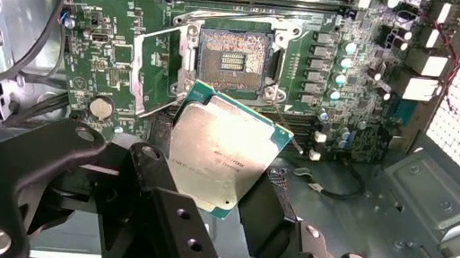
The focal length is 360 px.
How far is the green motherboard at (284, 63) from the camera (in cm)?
30.1
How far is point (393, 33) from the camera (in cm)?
27.4
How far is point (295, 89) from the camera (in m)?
0.311
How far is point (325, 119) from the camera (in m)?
0.321
